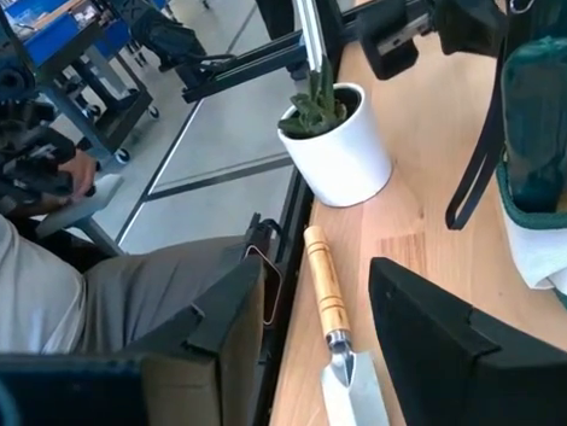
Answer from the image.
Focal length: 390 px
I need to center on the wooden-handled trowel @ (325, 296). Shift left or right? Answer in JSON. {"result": "right"}
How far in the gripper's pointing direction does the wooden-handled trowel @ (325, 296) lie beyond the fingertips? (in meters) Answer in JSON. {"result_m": 0.124}
